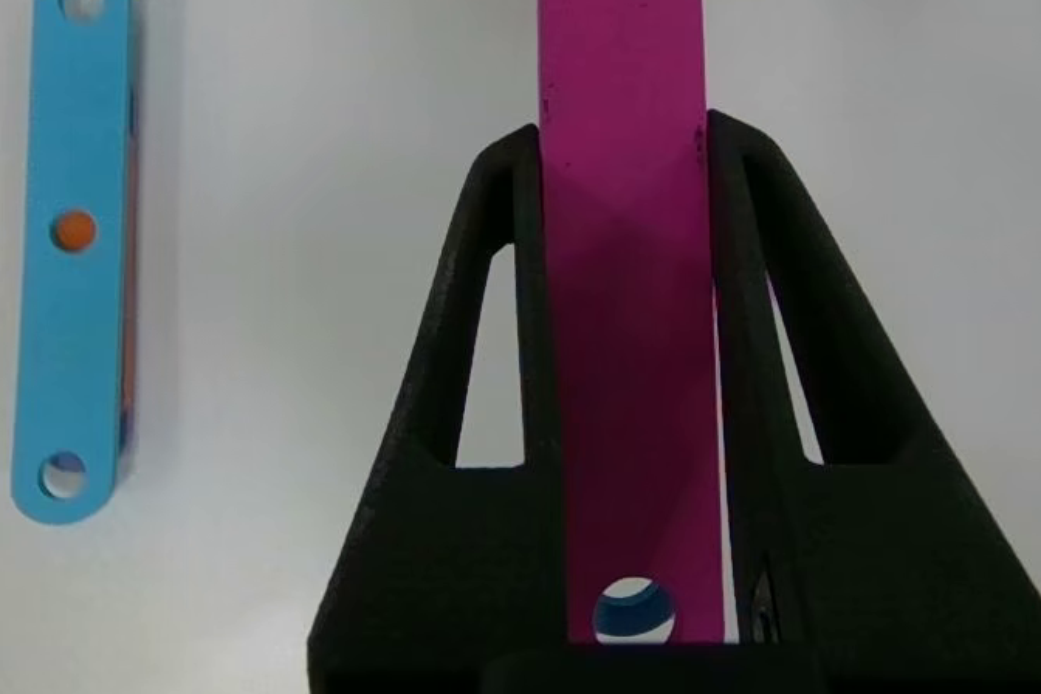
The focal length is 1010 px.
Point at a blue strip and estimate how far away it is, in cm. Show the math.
Position in the image: (84, 50)
Edge pixels: (24, 239), (126, 243)
Apparent size = sqrt((126 - 24)**2 + (243 - 239)**2) = 102 px
Actual size ~ 2.1 cm
Distance from the camera = focal length * actual size / apparent size = 1010 * 2.1 / 102 = 20.8 cm
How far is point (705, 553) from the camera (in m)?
0.12
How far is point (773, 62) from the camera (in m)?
0.24
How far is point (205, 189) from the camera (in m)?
0.23
